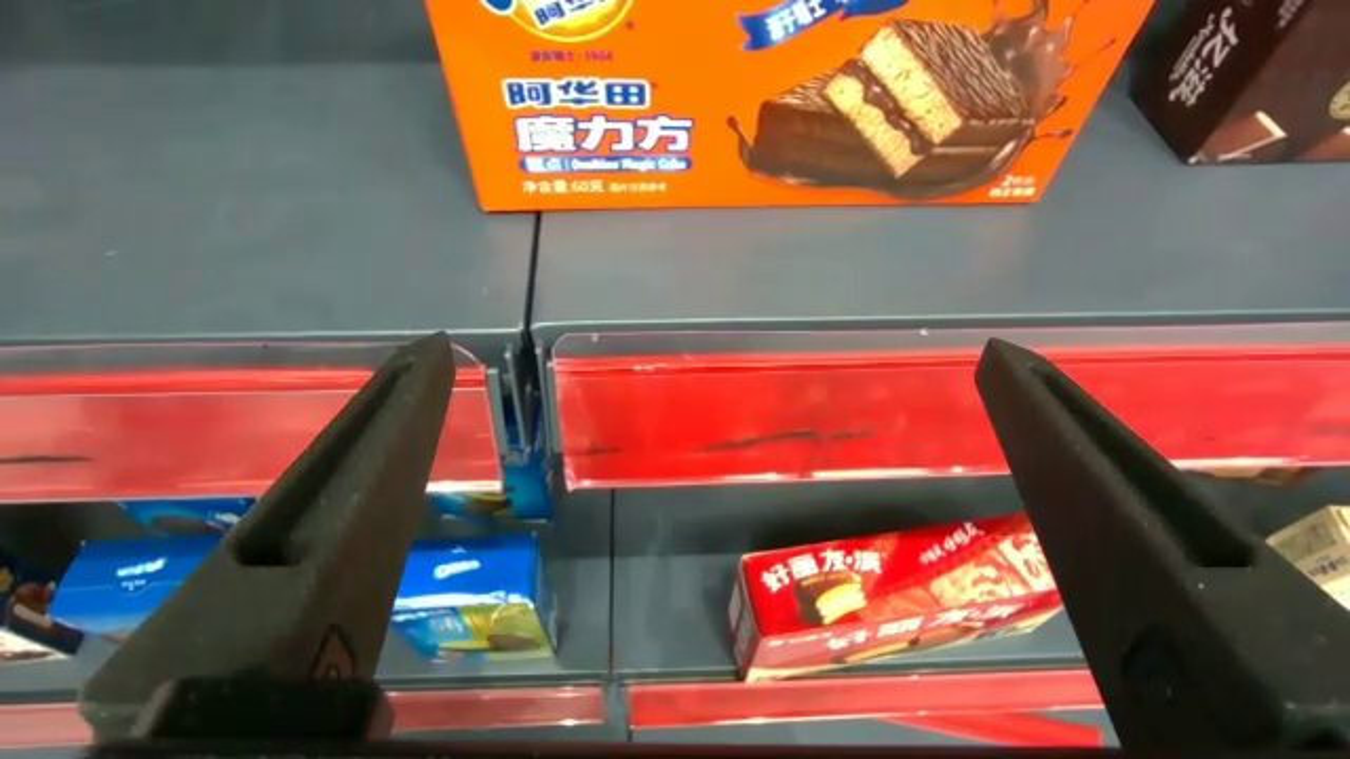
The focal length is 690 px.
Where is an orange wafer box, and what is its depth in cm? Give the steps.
Location: (781, 95)
Opposite edges: (454, 106), (1093, 106)
Size in the image = 1093 - 454 = 639 px
True size ≈ 17.6 cm
Depth = focal length · true size / size in the image = 690 · 17.6 / 639 = 19.0 cm
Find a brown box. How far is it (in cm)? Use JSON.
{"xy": [1256, 76], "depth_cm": 20.7}
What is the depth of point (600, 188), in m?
0.208
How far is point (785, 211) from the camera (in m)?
0.216
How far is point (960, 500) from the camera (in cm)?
57.9
